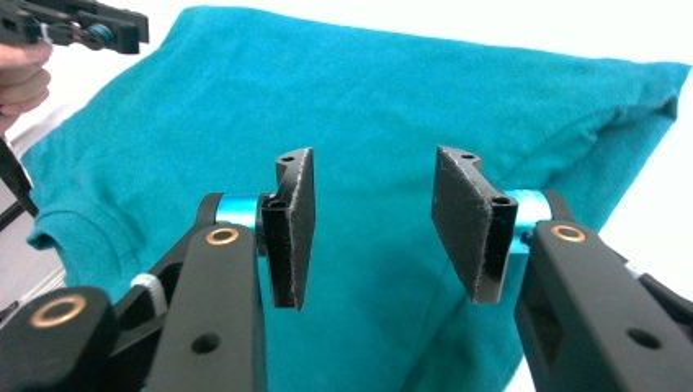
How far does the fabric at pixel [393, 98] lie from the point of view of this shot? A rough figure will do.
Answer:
about 180 mm
